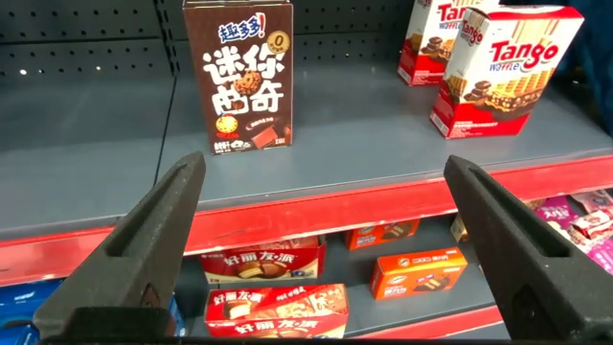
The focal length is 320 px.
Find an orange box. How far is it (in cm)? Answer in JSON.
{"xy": [412, 273], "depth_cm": 51.5}
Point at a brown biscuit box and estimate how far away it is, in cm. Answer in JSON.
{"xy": [239, 30], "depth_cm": 23.8}
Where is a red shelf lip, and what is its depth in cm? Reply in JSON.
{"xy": [41, 258], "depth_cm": 23.8}
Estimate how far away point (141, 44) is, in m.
0.422
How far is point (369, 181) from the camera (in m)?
0.265
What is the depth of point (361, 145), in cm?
30.9
